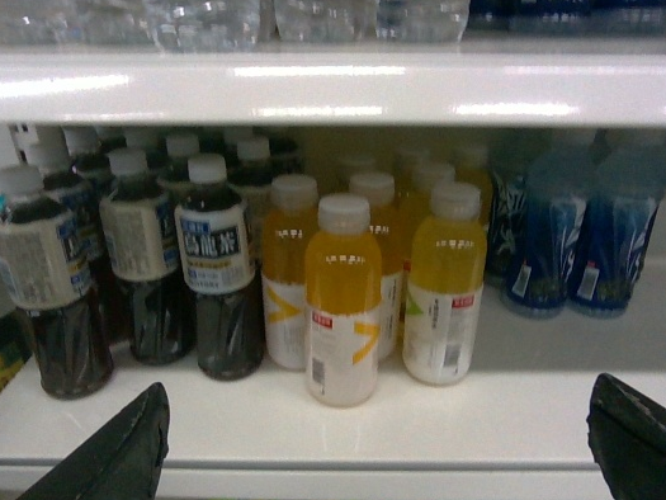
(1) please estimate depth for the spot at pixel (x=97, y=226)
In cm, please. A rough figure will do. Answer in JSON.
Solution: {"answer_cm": 48}
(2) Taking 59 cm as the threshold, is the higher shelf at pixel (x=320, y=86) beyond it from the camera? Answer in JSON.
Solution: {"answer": false}
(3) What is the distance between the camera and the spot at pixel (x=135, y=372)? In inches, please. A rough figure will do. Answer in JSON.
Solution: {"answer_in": 19}
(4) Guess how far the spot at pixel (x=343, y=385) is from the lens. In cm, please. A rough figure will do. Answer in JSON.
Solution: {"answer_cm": 43}
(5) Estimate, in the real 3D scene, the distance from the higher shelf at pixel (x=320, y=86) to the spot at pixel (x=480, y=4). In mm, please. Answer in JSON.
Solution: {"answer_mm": 319}
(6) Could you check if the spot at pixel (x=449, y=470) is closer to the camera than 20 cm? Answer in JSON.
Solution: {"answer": false}
